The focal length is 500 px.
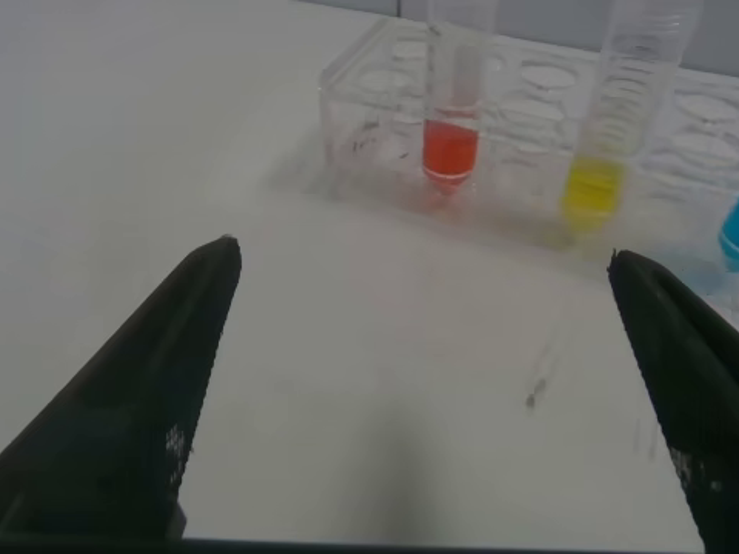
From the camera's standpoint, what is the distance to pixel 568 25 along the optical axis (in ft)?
1.34

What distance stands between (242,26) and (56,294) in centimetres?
33.5

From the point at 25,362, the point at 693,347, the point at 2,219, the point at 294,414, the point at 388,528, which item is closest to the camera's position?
the point at 693,347

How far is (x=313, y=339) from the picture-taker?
9.23 inches

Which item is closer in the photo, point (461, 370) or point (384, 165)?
point (461, 370)

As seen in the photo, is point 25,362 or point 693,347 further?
point 25,362

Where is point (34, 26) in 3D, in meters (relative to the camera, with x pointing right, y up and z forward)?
(-0.328, 0.245, 0.497)

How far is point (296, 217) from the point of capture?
293mm

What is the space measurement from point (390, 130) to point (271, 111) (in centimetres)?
9.3

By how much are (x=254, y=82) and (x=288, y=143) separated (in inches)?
3.86

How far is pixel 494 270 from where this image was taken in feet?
0.85

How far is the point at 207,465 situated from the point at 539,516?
127 mm

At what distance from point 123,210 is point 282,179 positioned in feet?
0.32

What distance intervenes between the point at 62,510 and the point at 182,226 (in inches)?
9.71

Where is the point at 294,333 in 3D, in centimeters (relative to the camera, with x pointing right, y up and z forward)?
(-3.5, -2.7, 23.7)

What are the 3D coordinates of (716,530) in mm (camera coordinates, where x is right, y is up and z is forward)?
(57, -42, 79)

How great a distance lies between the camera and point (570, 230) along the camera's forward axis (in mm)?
261

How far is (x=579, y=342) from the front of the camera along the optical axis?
226mm

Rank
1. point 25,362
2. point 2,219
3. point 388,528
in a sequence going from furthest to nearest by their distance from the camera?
point 2,219 → point 25,362 → point 388,528

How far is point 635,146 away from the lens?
8.45 inches

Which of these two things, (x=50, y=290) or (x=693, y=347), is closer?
(x=693, y=347)

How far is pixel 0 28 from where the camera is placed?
49.5cm

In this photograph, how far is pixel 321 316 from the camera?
24.4cm
